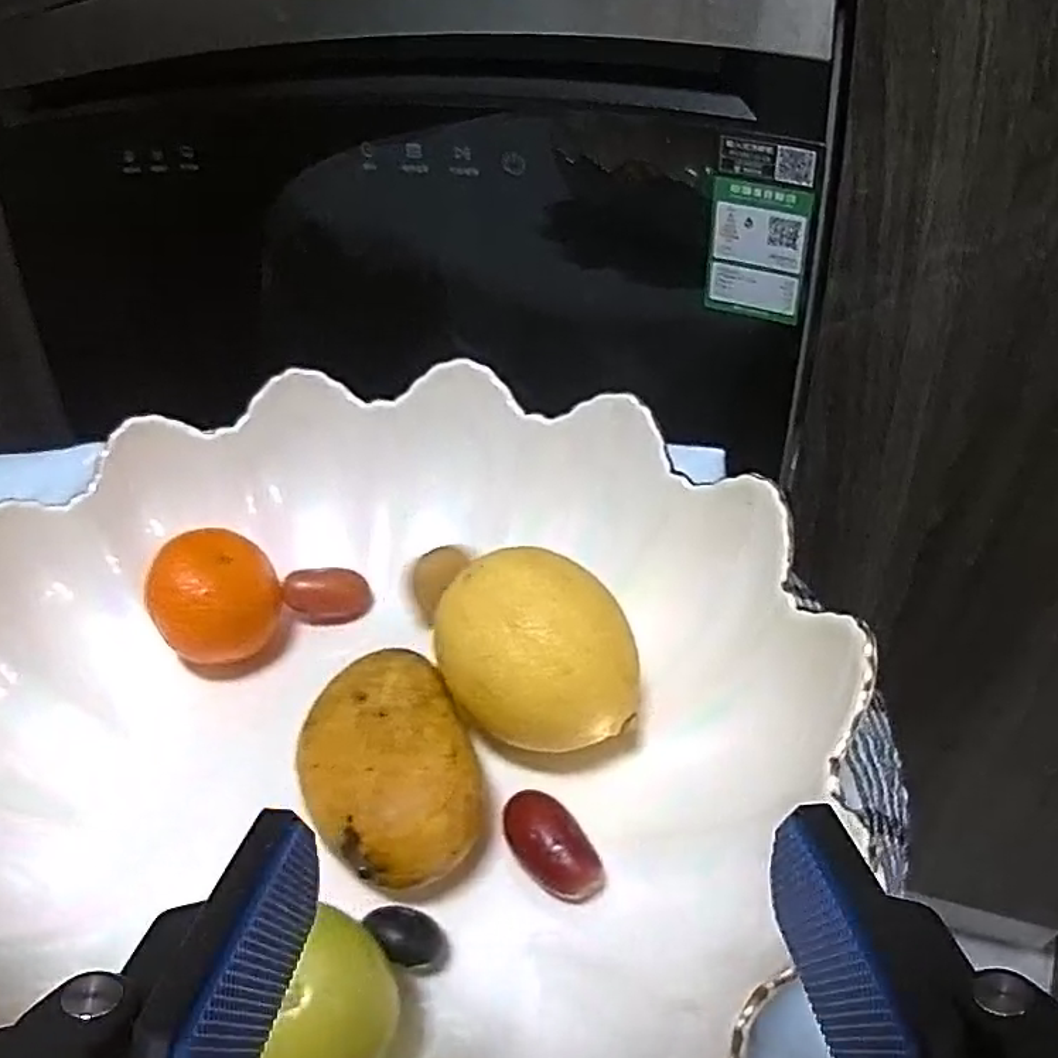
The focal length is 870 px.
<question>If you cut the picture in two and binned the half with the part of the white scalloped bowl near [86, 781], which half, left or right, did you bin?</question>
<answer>Left.</answer>
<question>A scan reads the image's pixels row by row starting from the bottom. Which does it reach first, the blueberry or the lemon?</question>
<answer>The blueberry.</answer>
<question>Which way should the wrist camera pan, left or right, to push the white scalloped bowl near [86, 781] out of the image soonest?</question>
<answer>Right.</answer>
